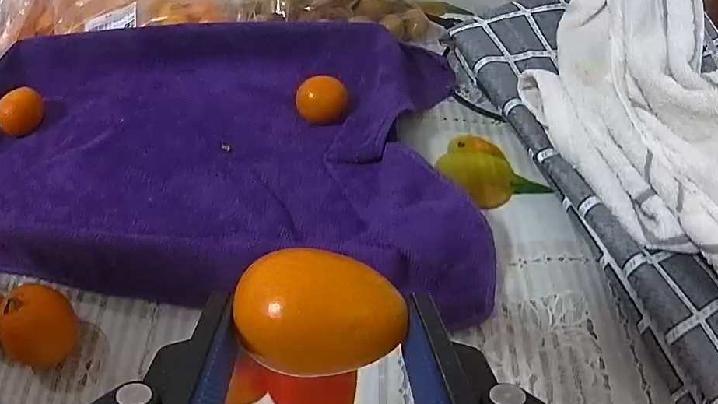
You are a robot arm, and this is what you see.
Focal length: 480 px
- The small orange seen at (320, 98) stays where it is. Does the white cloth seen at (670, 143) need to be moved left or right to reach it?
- left
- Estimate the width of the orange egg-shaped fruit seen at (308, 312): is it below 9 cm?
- yes
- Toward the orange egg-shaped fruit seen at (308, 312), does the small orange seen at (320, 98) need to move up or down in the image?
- down
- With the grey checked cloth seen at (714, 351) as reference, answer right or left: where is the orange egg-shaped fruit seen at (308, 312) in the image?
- left
